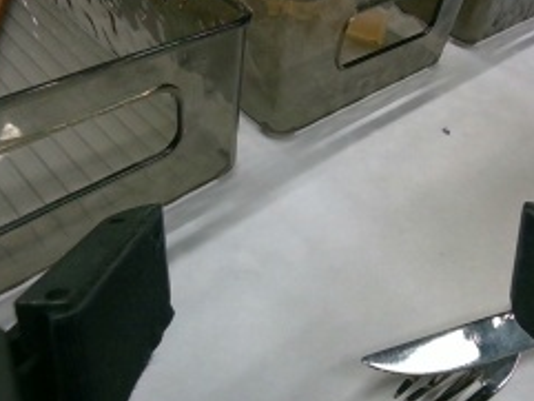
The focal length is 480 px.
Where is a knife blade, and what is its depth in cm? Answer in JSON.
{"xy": [488, 340], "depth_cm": 17.8}
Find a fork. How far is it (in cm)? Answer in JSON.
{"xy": [495, 373], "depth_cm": 17.4}
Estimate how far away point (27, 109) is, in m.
0.130
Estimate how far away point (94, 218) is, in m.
0.177
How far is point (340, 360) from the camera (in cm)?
17.1
